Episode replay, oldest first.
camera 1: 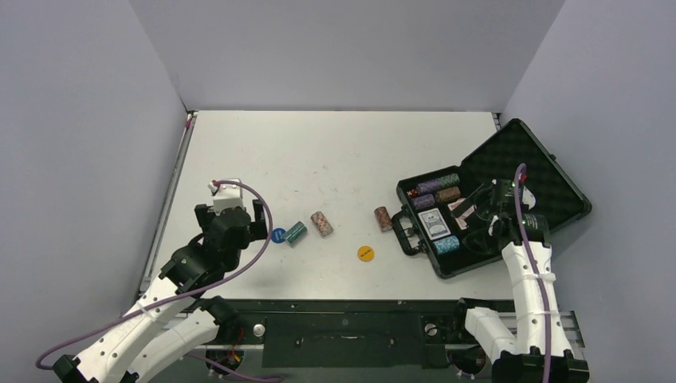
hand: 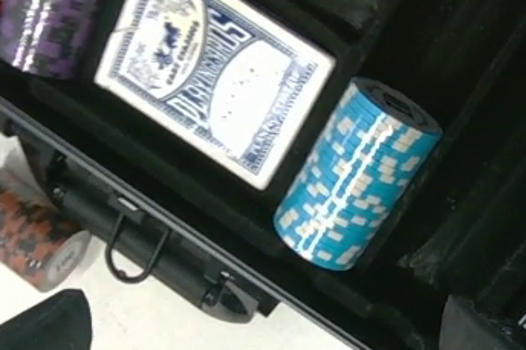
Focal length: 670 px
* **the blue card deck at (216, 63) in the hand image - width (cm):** 6
